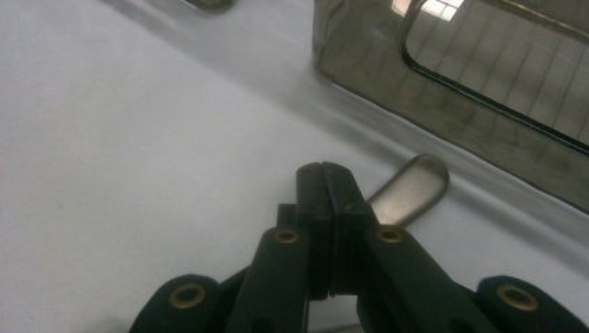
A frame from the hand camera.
farther target (the surface at (334, 70), the surface at (517, 125)): surface at (334, 70)
dist the surface at (511, 63) to the surface at (334, 70) (inches): 3.1
the surface at (511, 63) z-depth (inches): 5.2
